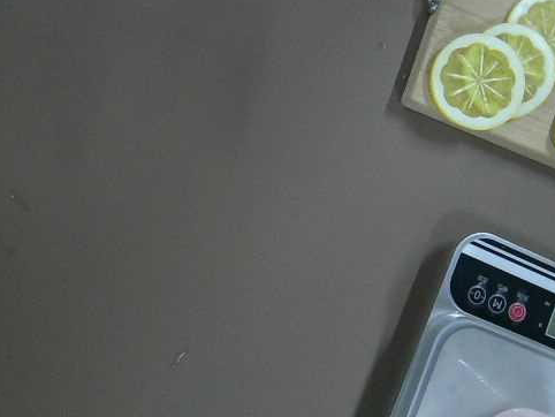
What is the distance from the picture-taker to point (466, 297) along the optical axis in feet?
1.071

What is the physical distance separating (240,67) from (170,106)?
1.92 inches

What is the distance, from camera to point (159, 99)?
12.84 inches

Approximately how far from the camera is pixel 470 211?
35.1cm

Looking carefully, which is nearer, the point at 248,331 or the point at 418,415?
the point at 418,415

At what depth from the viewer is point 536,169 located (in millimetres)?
357

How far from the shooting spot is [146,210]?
0.325m

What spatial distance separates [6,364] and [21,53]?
181 mm

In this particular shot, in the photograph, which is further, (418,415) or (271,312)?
(271,312)

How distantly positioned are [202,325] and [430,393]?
0.141 metres

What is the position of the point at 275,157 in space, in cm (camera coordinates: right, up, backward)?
(-0.1, 3.2, -33.5)

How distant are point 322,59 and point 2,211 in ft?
0.697

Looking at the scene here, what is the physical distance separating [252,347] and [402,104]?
18.2cm

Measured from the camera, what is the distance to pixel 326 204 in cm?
33.9

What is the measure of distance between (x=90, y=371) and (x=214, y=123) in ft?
0.545

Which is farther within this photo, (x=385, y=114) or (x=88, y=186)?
(x=385, y=114)

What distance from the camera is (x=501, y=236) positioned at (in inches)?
13.91

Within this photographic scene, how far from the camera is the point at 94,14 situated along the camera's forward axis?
32.2 centimetres

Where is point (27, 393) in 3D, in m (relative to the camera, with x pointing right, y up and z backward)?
(-0.147, -0.108, -0.316)

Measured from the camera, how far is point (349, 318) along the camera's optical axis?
1.116 ft

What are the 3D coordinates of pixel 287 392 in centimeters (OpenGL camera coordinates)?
(0.6, -11.6, -33.5)
